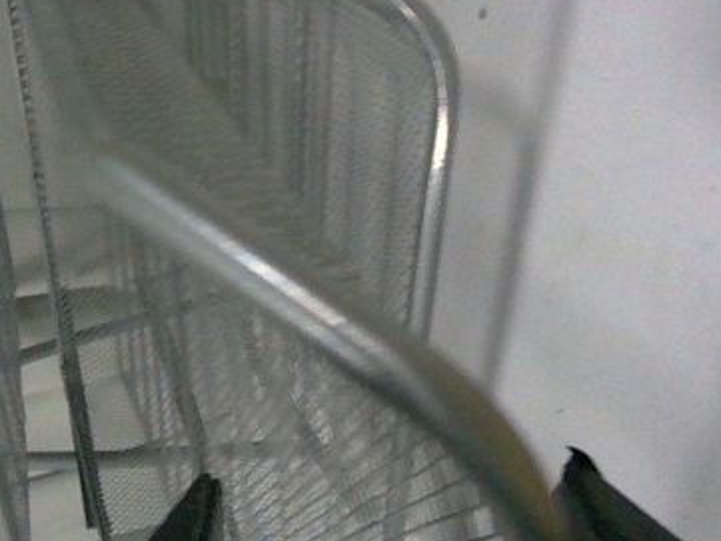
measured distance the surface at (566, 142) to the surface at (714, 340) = 6.9 centimetres
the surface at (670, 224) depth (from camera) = 19.3 centimetres
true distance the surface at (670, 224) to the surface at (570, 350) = 5.5 centimetres
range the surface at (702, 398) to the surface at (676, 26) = 8.4 centimetres
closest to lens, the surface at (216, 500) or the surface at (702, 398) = The surface at (216, 500)
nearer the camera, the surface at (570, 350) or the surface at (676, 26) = The surface at (676, 26)
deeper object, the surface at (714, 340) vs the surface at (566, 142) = The surface at (566, 142)
